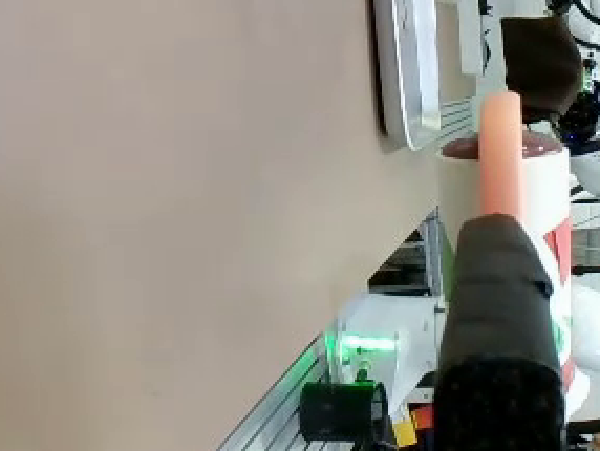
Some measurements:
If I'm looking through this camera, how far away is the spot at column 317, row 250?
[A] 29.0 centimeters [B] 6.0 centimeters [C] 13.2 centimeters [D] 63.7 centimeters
[D]
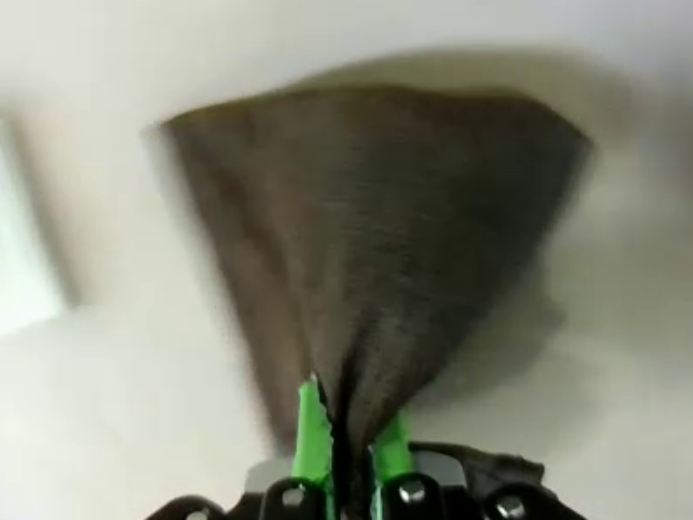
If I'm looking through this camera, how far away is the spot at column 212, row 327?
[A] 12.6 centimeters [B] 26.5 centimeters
[B]
